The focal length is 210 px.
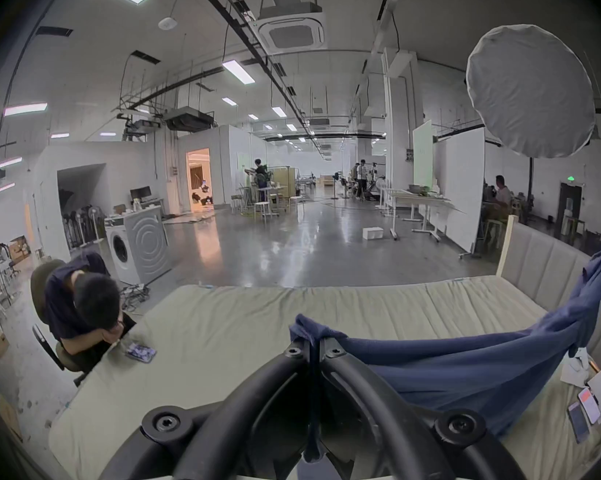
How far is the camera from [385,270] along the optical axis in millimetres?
2209

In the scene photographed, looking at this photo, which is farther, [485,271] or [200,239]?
[200,239]

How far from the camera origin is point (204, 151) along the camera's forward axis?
6.568 metres

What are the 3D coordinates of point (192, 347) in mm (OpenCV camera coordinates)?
(-407, 391, 638)

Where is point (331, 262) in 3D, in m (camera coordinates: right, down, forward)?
(0.379, 0.281, 2.548)

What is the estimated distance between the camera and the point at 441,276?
193.2cm

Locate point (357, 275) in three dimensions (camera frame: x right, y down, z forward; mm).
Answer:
(611, 383, 2170)

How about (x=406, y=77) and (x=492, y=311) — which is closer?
(x=492, y=311)

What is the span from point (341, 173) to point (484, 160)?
5.324 meters

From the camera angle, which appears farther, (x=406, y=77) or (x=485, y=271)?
(x=406, y=77)

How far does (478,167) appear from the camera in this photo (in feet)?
6.356

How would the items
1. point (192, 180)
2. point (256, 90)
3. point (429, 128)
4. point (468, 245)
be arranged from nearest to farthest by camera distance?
1. point (468, 245)
2. point (429, 128)
3. point (256, 90)
4. point (192, 180)

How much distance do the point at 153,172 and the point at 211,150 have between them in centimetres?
229.1

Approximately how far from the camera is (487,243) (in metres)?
2.701

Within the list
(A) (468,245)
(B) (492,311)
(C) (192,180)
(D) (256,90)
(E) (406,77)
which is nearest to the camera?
(B) (492,311)

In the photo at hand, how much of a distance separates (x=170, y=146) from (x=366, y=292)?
8.023 m

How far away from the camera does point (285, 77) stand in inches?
227.59

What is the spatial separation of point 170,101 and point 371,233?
753.5cm

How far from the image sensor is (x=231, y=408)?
5.1 cm

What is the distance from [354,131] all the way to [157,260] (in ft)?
24.273

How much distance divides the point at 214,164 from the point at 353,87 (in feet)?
18.489

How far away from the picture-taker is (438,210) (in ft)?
10.849

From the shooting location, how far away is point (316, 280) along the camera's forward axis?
2.132 metres
